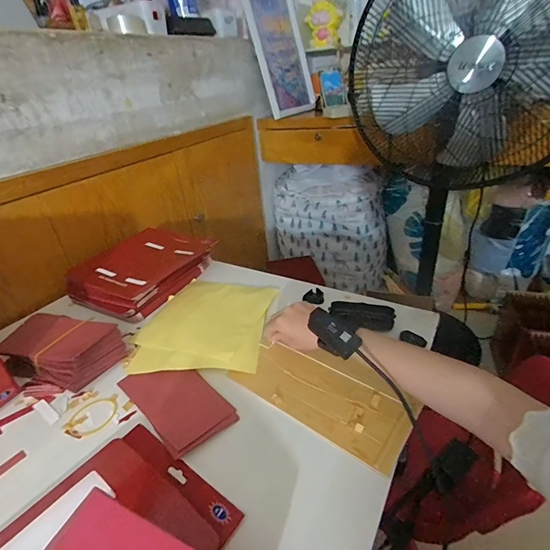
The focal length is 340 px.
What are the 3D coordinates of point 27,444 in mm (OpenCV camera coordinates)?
(-327, 224, 450)

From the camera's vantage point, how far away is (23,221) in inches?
27.29

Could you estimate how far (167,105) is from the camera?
987 mm

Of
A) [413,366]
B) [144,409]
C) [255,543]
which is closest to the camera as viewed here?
[255,543]

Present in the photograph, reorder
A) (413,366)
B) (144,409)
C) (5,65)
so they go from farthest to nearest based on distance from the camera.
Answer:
(5,65)
(144,409)
(413,366)

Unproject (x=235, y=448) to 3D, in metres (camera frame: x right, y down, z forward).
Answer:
(-0.049, 0.216, 0.422)

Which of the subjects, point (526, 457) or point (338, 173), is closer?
point (526, 457)

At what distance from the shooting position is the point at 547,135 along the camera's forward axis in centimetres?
70.1

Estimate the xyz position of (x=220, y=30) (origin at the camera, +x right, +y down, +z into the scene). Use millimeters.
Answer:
(-184, -831, 1158)

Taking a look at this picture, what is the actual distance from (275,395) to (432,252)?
1067 millimetres

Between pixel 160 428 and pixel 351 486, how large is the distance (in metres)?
0.250

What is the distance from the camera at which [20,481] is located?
40.9 centimetres

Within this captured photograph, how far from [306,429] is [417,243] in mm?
1153

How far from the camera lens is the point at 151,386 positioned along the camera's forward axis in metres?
0.511

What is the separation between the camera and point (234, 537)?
0.336m

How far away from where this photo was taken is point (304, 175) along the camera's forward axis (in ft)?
4.789

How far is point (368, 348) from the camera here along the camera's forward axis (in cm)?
44.3

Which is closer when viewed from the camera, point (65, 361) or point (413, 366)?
point (413, 366)

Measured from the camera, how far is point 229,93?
1251mm

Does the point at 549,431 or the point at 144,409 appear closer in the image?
the point at 549,431

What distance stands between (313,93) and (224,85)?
45.4cm

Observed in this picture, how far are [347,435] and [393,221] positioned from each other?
1168 mm

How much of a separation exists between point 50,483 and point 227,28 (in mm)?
1317
